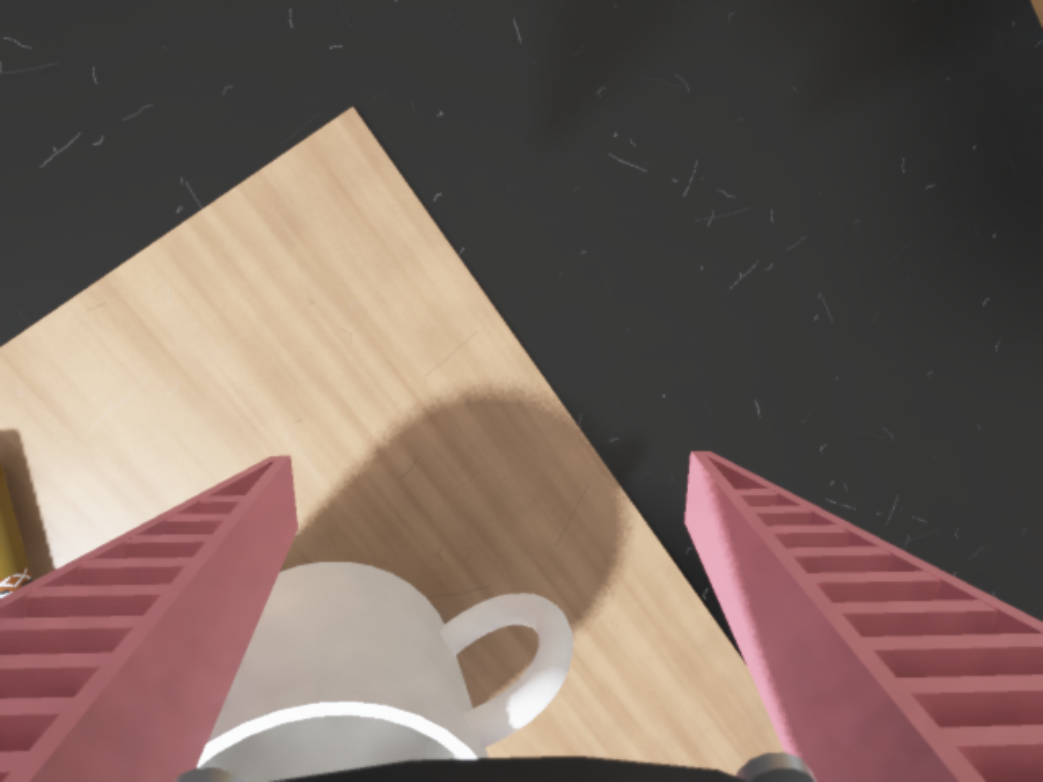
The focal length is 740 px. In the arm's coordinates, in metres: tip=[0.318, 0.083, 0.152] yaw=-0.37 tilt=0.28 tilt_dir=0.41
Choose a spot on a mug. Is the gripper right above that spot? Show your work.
Mug: at (372, 668)
Where the gripper would land: (419, 394)
Gap right in the image ≈ -0.021 m
Gap up in the image ≈ -0.059 m
Image right, in the arm's axes = (cos(yaw), sin(yaw)) = (cos(-0.37), sin(-0.37)) = (0.932, -0.362)
Image up, in the arm's axes = (-sin(yaw), cos(yaw)) = (0.362, 0.932)
Move = gap right · image right + gap up · image up = -0.021 · (0.932, -0.362) + (-0.059) · (0.362, 0.932) = (-0.041, -0.047) m
Target = tip + move = (0.318, 0.083) + (-0.041, -0.047) = (0.277, 0.036) m
Length of the move = √((-0.041)² + (-0.047)²) = 0.062 m
Lined up (within 0.02 m)? 0.062 ≥ 0.02, so no
